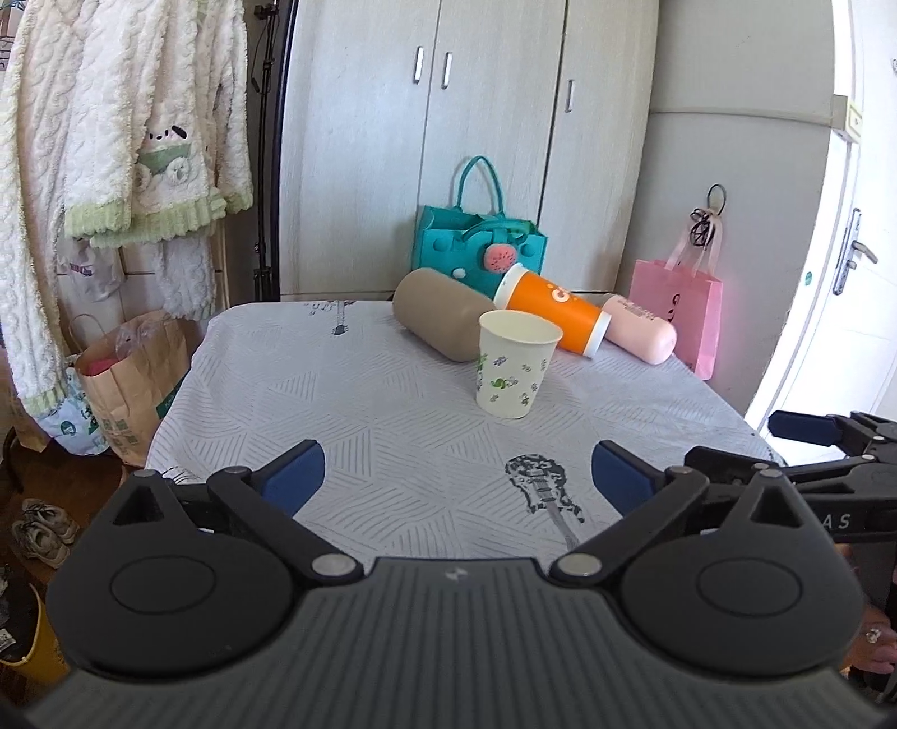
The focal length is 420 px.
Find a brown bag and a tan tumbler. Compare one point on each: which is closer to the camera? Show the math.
Brown bag: at (131, 382), depth ≈ 73.7 cm
Tan tumbler: at (440, 319), depth ≈ 42.1 cm
Depths: 42.1 < 73.7
Answer: tan tumbler
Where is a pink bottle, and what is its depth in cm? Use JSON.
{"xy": [639, 333], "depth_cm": 49.5}
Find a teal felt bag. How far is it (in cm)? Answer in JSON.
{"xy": [481, 246], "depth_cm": 89.8}
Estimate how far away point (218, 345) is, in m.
0.39
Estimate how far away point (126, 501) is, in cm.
6.7
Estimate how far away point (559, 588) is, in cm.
5.3
